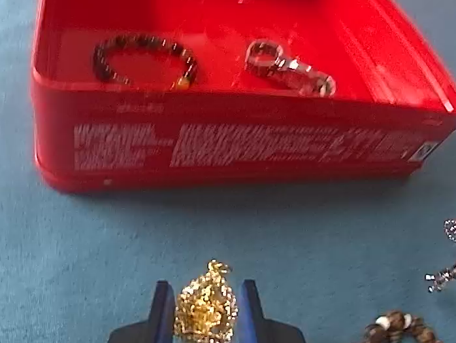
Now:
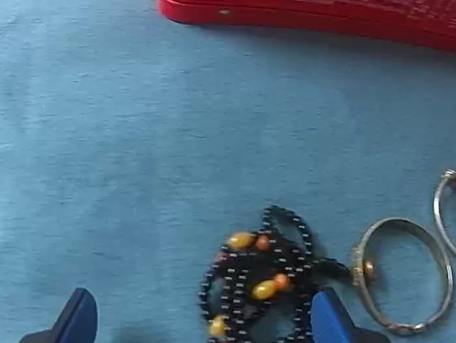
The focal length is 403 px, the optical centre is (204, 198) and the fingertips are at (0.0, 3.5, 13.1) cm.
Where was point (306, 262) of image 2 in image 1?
out of view
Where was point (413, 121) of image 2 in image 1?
[311, 291]
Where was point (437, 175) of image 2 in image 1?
out of view
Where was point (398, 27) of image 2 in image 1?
[306, 169]
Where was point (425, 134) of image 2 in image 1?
[324, 304]
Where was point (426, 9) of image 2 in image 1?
[340, 151]
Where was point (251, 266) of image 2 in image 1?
out of view
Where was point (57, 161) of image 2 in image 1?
out of view
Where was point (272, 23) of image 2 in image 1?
[162, 184]
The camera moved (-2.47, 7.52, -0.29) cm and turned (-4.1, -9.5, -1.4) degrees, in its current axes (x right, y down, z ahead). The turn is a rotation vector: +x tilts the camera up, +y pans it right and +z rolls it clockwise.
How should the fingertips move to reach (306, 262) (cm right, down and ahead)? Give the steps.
In image 1: out of view, so can't triangulate
Depth ≈ 13.9 cm
Right of the camera = (x - centre x) * depth / focal length = (306 - 204) * 13.9 / 403 = 3.5 cm
Down from the camera = (y - centre y) * depth / focal length = (262 - 198) * 13.9 / 403 = 2.2 cm
Offset = (right, down, depth) - fingertips = (3.5, 2.2, 13.9) - (0.0, 3.5, 13.1) = (3.5, -1.3, 0.8) cm
If I closed now, would that point be between the fingertips? maybe
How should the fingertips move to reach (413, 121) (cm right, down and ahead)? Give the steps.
In image 1: (311, 291)
Lens distortion: too large to triangulate
Depth ≈ 18.8 cm
Right of the camera ≈ 10.9 cm
Down from the camera ≈ -4.0 cm
Offset = (right, down, depth) - fingertips = (10.9, -4.0, 18.8) - (0.0, 3.5, 13.1) = (10.9, -7.5, 5.7) cm
If I closed now, would that point be between the fingertips? no
